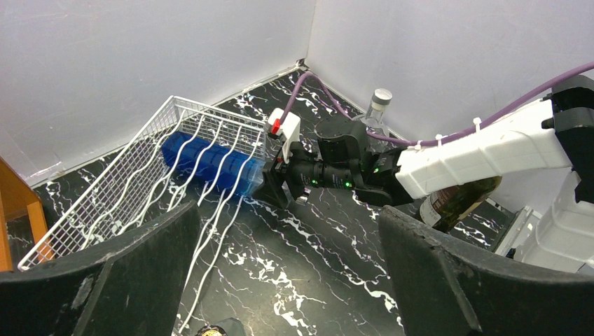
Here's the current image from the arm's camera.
- What depth would a depth sensor at the camera report for the spot at pixel (235, 24)?
- Around 73.6 cm.
- From this vantage point, how far off is the dark bottle near (459, 199)?
- Around 52.8 cm.
- Which is nearest the camera out of the spot at pixel (106, 247) and the spot at pixel (374, 80)?
- The spot at pixel (106, 247).
- So how far away from us is the spot at pixel (528, 161) in this picture?
- Around 31.3 cm.
- Depth estimate for the spot at pixel (342, 40), please.
- Around 86.4 cm.
- Estimate depth: the spot at pixel (526, 206).
- Around 71.5 cm.
- what depth is the spot at pixel (92, 30) at
- Around 53.5 cm.
